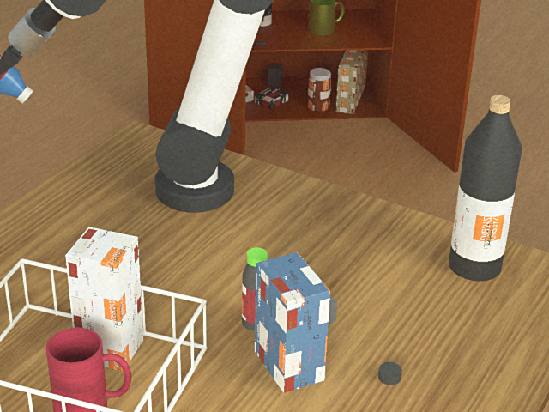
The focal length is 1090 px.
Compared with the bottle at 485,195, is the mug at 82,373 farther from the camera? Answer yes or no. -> no
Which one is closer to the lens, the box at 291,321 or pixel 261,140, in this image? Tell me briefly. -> The box at 291,321.
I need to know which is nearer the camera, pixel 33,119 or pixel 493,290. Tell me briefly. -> Pixel 493,290 is the nearer one.
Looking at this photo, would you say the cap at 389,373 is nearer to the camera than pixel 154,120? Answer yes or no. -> yes
